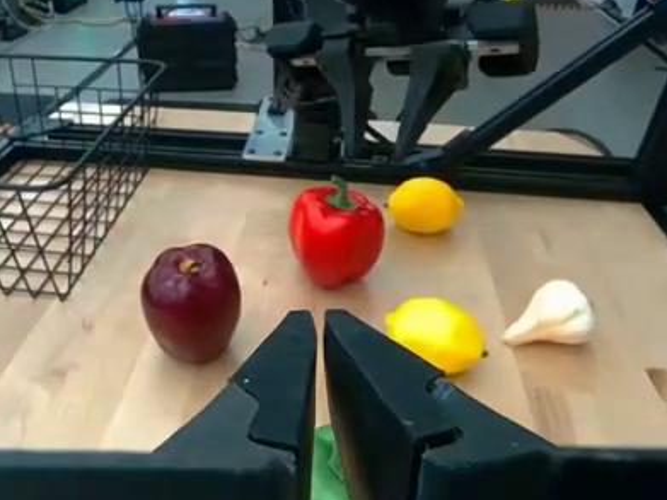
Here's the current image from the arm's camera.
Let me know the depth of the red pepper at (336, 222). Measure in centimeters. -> Depth: 43.8 centimeters.
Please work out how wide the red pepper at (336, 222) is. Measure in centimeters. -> 7.7 centimeters wide.
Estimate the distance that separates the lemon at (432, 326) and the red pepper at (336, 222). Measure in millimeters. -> About 110 millimeters apart.
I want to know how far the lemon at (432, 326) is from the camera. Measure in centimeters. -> 38.4 centimeters.
